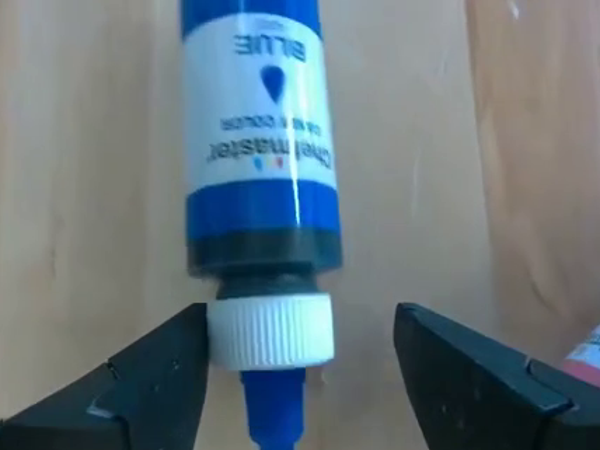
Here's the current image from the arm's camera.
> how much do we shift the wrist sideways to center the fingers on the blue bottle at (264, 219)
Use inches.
left: 0.5
